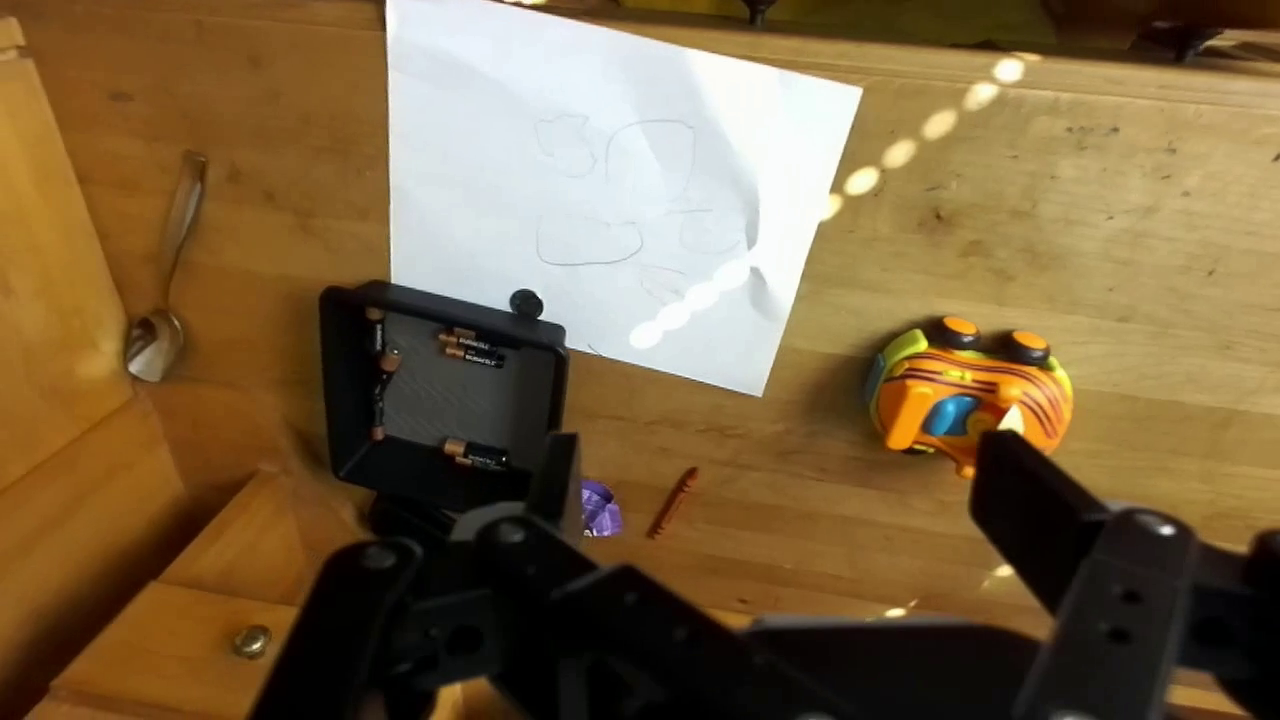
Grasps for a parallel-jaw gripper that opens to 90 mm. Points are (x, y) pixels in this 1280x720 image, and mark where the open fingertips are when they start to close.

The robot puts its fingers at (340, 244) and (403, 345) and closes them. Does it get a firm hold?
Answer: Yes

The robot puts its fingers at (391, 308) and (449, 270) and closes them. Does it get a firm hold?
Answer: No

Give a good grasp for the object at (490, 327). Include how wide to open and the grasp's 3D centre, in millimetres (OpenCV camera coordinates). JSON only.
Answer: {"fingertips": [[317, 355], [420, 385]], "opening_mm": 79, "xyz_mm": [-205, 4, 546]}

